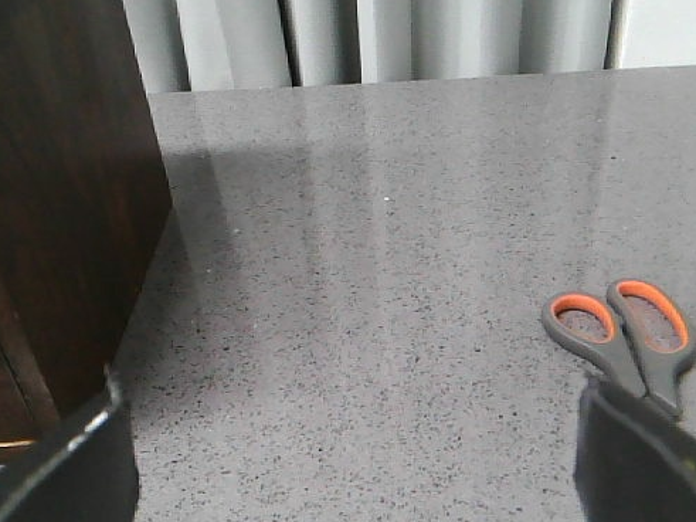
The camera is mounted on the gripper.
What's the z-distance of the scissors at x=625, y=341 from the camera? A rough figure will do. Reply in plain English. I'd estimate 38 cm.
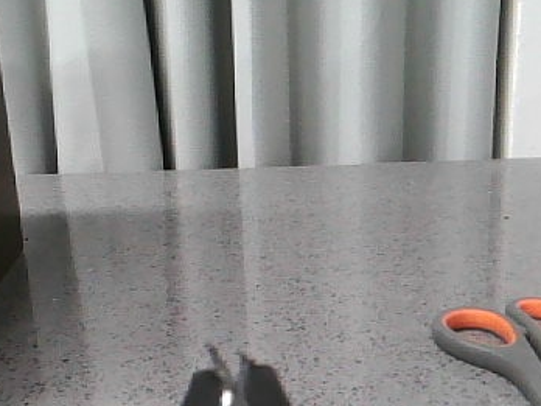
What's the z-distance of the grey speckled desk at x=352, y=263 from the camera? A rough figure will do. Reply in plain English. I'd estimate 50 cm.
